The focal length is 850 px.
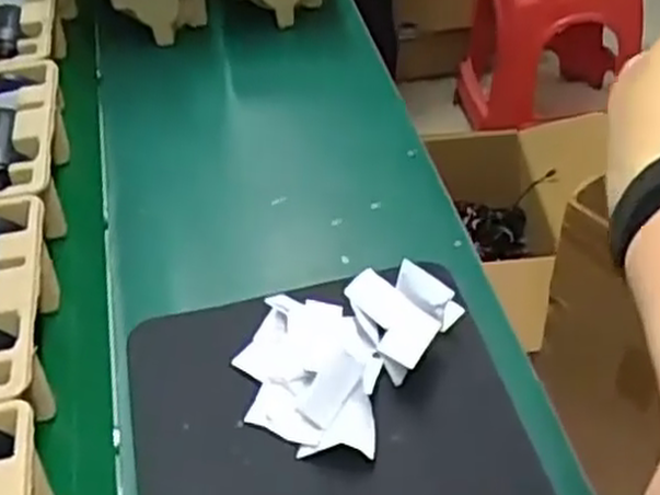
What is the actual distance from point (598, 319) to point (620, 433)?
8.78 inches

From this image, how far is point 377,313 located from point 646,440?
2.513 feet

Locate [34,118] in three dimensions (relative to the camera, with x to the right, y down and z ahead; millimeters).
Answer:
(-286, -125, 844)

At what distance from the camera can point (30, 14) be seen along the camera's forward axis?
1006mm

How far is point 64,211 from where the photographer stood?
892 millimetres

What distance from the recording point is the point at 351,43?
106.2cm

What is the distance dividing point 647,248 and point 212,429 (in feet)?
1.525

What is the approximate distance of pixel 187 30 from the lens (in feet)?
3.730

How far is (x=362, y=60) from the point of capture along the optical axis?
105.7 centimetres

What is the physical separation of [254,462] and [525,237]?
50.25 inches

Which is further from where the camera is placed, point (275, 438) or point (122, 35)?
point (122, 35)

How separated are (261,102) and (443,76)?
126.9cm

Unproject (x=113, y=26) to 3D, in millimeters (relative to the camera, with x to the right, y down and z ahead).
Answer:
(-278, -284, 1112)

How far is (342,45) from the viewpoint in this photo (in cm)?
106.6

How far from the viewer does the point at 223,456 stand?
0.681 meters

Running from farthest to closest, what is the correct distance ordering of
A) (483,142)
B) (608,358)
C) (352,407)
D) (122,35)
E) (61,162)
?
1. (483,142)
2. (608,358)
3. (122,35)
4. (61,162)
5. (352,407)

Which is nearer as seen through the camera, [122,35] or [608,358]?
[122,35]

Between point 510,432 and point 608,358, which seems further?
point 608,358

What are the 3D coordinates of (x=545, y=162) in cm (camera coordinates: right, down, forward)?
(47.8, -18.8, 186.5)

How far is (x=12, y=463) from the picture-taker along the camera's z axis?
0.574m

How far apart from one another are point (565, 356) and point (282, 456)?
0.699 meters

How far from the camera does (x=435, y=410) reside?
2.284 ft

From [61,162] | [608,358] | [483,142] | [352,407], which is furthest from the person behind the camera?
[483,142]
